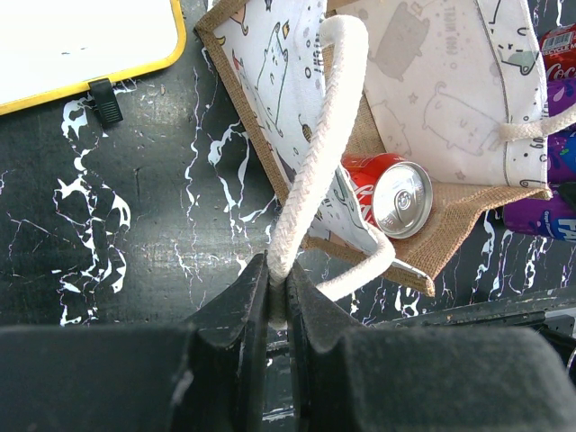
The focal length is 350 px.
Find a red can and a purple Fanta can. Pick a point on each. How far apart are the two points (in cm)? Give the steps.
Red can: at (392, 186), depth ≈ 23.6 cm
Purple Fanta can: at (551, 218), depth ≈ 40.9 cm
Difference in the image plane ≈ 24.3 cm
Depth difference = 40.9 - 23.6 = 17.3 cm
Distance = √(difference in the image plane² + depth difference²) = √(24.3² + 17.3²) = 29.8 cm
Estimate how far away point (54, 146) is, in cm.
24.9
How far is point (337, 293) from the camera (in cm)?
16.3
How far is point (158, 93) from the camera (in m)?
0.272
